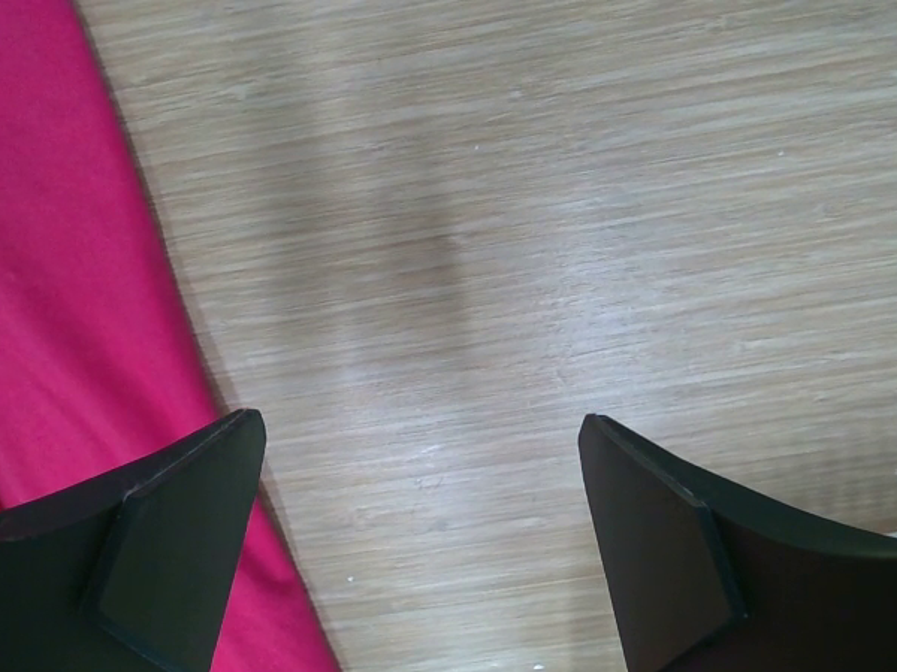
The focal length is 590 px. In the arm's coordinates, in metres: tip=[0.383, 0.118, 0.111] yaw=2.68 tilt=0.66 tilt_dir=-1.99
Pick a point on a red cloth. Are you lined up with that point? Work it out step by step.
Red cloth: at (75, 377)
Going straight down, the gripper lands at: (430, 352)
Gap right in the picture: about -0.148 m
Gap up in the picture: about -0.010 m
Picture right, in the arm's axes = (cos(yaw), sin(yaw)) = (cos(2.68), sin(2.68)) = (-0.895, 0.445)
Picture up, in the arm's axes = (-sin(yaw), cos(yaw)) = (-0.445, -0.895)
Move = gap right * picture right + gap up * picture up = -0.148 * (-0.895, 0.445) + (-0.010) * (-0.445, -0.895) = (0.137, -0.057) m
Goal = tip + move = (0.383, 0.118) + (0.137, -0.057) = (0.520, 0.061) m
Distance to move = sqrt(0.137^2 + (-0.057)^2) = 0.148 m
Lined up (within 0.02 m)? 0.148 >= 0.02, so no
